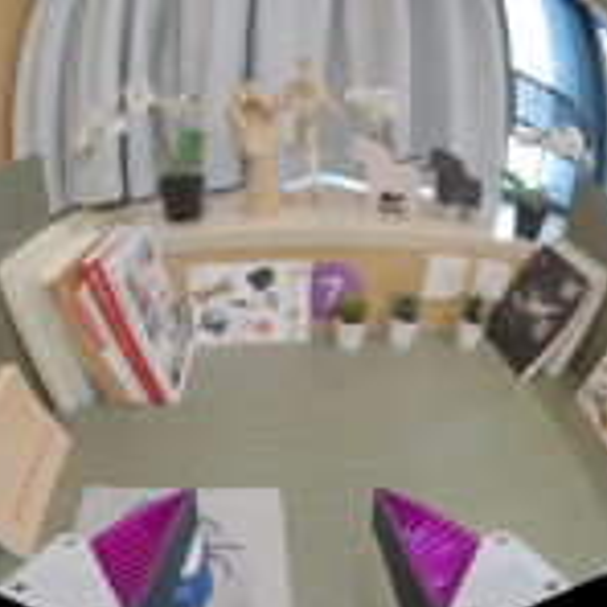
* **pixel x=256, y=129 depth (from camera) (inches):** 21.8
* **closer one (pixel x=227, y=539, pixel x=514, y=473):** pixel x=227, y=539
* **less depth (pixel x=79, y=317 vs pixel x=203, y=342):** pixel x=79, y=317
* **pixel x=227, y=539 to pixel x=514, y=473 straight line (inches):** 15.6
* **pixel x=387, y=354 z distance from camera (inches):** 25.1
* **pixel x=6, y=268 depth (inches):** 13.8
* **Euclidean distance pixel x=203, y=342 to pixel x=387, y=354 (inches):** 13.4
